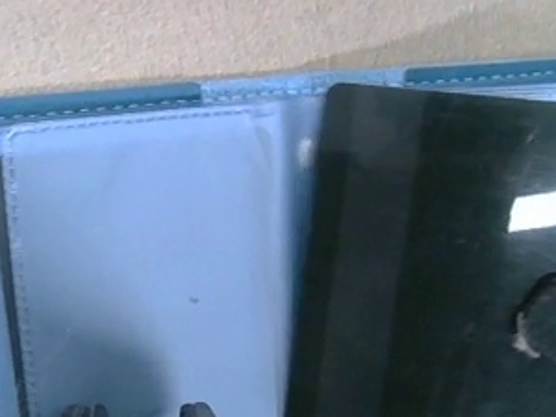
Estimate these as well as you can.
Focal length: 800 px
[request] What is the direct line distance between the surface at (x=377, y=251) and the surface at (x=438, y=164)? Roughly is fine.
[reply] My estimate is 0.02 m.
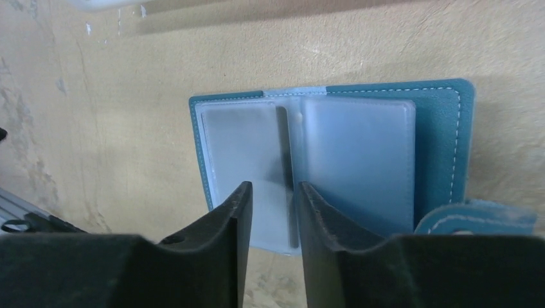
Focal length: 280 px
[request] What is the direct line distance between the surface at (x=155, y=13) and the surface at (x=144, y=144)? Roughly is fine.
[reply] My estimate is 0.10 m.
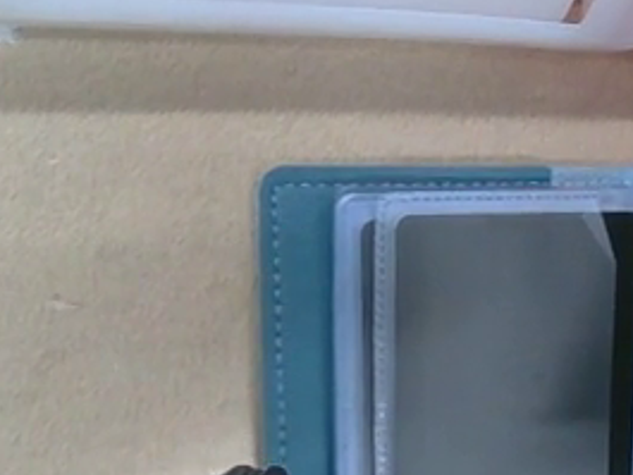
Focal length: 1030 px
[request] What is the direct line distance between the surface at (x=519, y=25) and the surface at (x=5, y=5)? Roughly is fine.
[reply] My estimate is 0.08 m.
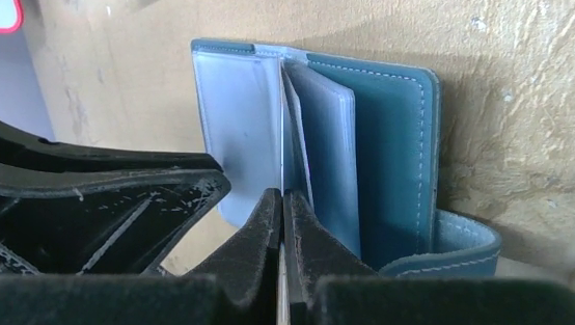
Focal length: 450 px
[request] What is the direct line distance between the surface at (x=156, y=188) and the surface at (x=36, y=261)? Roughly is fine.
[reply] My estimate is 0.05 m.
